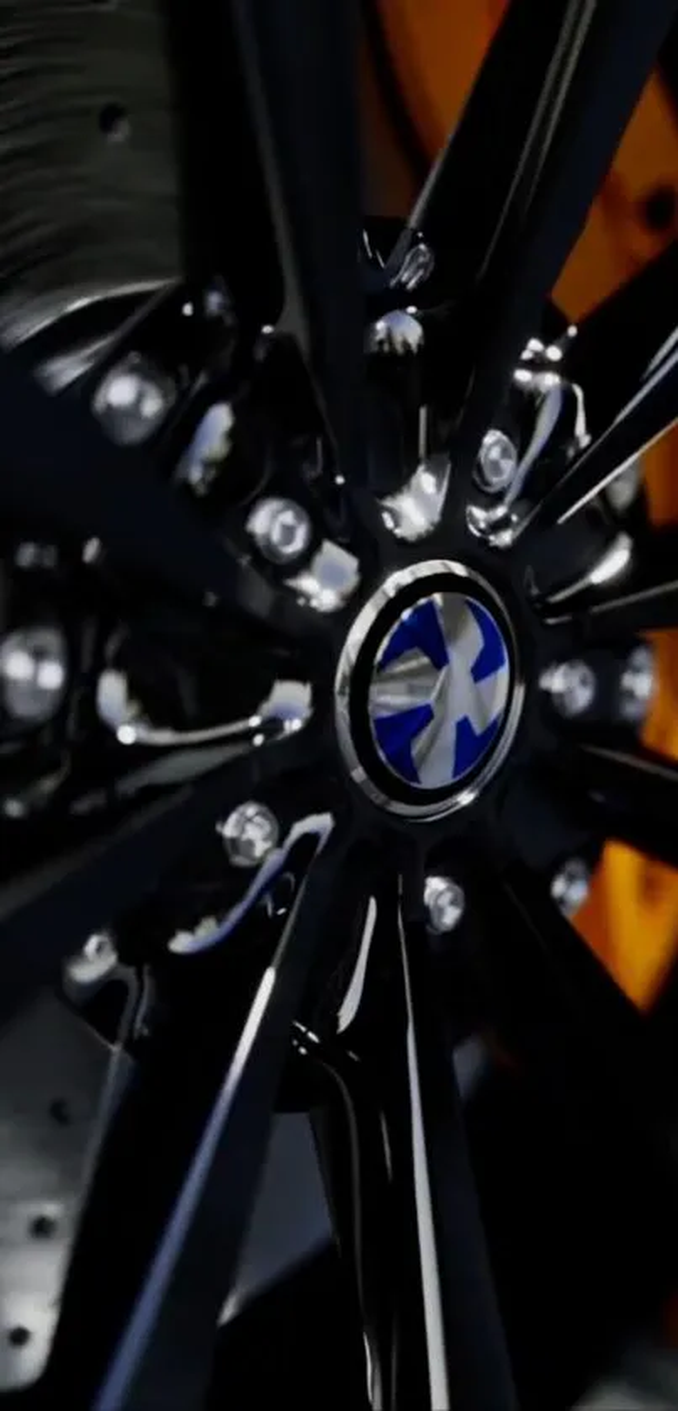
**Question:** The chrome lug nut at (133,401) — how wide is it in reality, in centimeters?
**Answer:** Just about 2.1 cm.

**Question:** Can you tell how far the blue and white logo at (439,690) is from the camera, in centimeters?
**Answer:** Approximately 89.8 cm.

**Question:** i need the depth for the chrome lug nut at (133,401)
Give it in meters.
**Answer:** It's about 0.855 m away.

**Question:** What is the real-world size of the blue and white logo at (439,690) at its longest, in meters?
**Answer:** 0.051 m, roughly.

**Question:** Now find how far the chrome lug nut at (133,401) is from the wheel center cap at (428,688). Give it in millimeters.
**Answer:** That's roughly 108 mm.

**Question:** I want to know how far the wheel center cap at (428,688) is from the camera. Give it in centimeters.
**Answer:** The depth is 89.5 cm.

